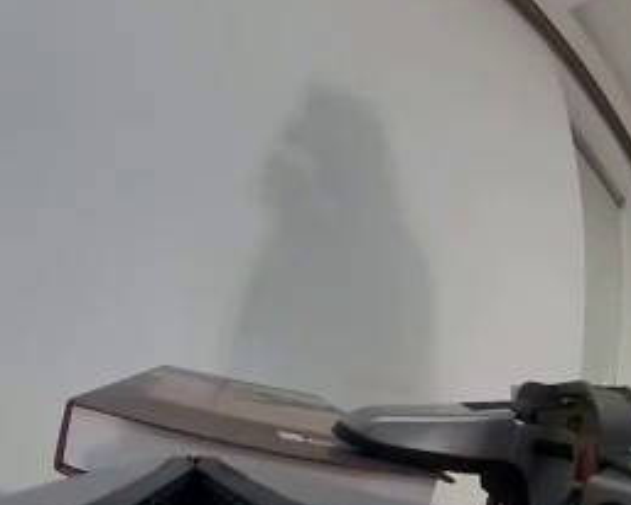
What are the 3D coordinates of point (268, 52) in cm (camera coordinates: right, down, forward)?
(-7.4, -39.8, 69.9)

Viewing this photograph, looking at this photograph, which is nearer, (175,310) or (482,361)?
(175,310)

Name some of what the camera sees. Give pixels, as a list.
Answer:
- book (205, 403)

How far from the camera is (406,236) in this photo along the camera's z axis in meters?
0.811

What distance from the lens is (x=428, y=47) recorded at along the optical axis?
3.406 feet

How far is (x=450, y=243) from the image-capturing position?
90.0 cm

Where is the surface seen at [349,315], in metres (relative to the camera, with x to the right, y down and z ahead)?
(0.065, 0.113, 0.690)

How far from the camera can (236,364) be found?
54.8 cm

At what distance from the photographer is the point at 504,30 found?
144.8 centimetres

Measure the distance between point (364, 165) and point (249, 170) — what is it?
0.266 meters

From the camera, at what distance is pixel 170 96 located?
56.1 cm

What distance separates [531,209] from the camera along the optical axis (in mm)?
1196

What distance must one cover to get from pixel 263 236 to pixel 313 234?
9.9 cm

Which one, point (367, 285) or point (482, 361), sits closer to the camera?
point (367, 285)

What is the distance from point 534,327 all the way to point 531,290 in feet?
0.350

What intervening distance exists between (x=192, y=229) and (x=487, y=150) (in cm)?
91.3

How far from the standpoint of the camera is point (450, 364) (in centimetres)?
84.1

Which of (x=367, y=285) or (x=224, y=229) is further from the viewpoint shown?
(x=367, y=285)
